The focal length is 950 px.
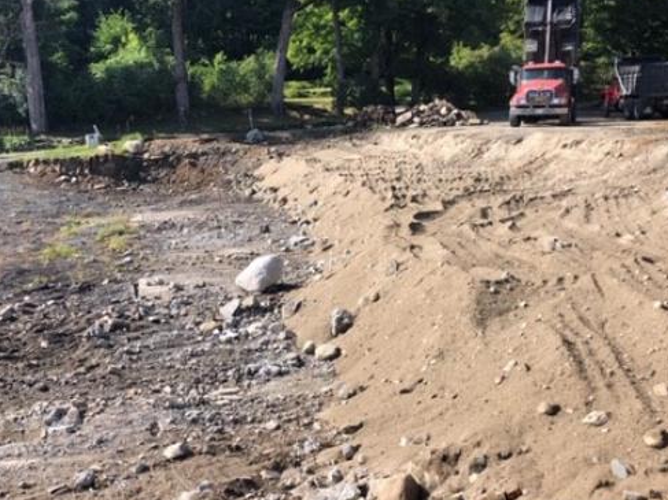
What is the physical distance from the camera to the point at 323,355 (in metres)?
10.3

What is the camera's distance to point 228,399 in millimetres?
9371

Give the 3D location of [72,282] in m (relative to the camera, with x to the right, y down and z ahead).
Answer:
(-4.18, 0.53, 14.93)

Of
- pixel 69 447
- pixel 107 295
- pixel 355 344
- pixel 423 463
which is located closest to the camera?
pixel 423 463

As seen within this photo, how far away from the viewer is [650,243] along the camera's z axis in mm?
12181

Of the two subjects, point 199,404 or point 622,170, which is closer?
point 199,404

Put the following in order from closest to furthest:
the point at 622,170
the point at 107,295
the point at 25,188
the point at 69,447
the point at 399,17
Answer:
the point at 69,447, the point at 107,295, the point at 622,170, the point at 25,188, the point at 399,17

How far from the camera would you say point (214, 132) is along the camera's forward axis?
38.6m

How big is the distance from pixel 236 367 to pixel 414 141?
1947 centimetres

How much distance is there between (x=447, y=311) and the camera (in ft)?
32.1

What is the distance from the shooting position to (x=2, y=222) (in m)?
21.0

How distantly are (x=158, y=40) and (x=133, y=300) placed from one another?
3393 centimetres

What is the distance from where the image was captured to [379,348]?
32.4 ft

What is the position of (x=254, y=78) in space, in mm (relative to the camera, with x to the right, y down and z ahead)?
(-3828, -8249, 45328)

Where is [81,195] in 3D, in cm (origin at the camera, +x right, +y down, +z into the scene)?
(-707, -154, 2622)

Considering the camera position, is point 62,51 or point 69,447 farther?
point 62,51

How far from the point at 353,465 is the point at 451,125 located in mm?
27495

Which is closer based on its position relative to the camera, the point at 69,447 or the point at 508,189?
the point at 69,447

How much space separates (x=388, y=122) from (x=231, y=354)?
2684 centimetres

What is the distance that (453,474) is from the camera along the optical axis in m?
6.81

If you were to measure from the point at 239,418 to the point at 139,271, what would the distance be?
733cm

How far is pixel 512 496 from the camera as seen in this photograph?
630 cm

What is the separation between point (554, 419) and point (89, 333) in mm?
6677
